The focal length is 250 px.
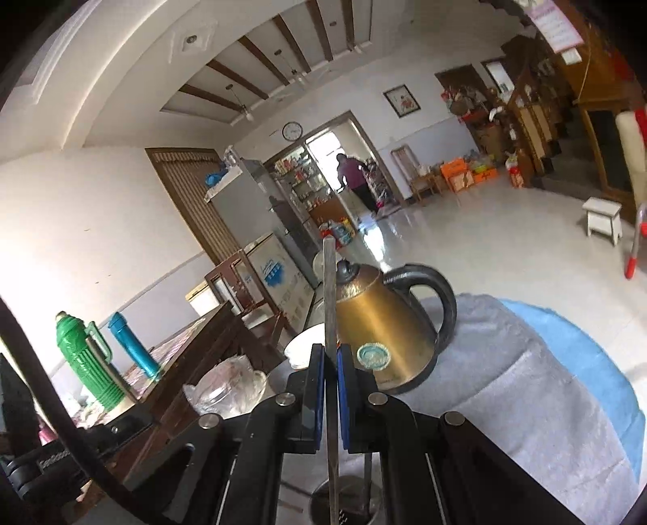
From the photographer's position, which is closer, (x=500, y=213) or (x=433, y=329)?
(x=433, y=329)

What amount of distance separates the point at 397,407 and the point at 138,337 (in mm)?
1845

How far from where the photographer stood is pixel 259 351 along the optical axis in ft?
3.166

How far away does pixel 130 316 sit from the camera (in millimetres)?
1329

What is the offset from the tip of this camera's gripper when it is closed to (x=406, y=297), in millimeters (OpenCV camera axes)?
(117, -17, 233)

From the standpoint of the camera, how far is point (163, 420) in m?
0.471

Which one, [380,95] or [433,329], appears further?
[380,95]

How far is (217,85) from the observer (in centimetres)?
202.4

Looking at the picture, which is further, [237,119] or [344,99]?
[344,99]

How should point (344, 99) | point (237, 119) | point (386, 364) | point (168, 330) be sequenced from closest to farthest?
1. point (386, 364)
2. point (168, 330)
3. point (237, 119)
4. point (344, 99)

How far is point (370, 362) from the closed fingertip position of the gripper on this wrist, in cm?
26.0

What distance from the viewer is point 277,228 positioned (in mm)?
2762

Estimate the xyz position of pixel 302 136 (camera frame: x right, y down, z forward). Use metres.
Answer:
(-0.440, -2.631, 3.819)

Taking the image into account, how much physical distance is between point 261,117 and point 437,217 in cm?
330.7

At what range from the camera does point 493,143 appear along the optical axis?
306.5cm

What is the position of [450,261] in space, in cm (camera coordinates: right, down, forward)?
(100.9, -19.0, 186.6)

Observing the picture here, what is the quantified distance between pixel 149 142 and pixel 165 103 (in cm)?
52.0

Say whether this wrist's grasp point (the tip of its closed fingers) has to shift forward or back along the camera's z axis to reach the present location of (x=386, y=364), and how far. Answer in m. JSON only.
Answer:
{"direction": "forward", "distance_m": 0.231}

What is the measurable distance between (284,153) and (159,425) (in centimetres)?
446.8

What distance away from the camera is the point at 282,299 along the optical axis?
82.02 inches

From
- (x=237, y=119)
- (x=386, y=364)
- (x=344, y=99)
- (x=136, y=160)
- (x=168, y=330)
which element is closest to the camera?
(x=386, y=364)

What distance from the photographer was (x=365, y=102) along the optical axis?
3.442 m

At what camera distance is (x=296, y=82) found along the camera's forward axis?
291.0cm

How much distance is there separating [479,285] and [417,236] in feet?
4.676

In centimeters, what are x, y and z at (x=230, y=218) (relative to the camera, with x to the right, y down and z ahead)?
(-117.6, -80.3, 277.3)

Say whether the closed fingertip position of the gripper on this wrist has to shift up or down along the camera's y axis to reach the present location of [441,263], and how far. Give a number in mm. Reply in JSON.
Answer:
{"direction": "up", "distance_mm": 213}

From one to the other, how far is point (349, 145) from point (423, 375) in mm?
4495
